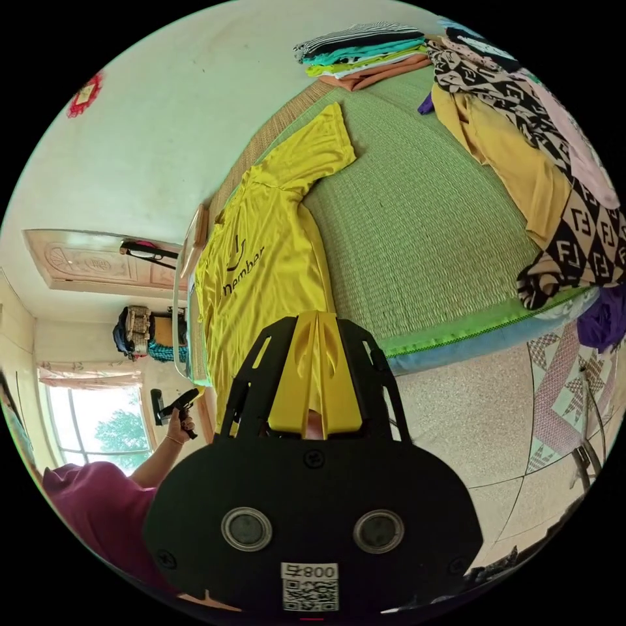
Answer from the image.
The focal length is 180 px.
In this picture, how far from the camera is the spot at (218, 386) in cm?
around 53.9 cm
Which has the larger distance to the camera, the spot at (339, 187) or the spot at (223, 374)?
the spot at (223, 374)
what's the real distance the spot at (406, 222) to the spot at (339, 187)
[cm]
around 15.4 cm
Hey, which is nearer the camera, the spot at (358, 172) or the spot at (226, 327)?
the spot at (358, 172)
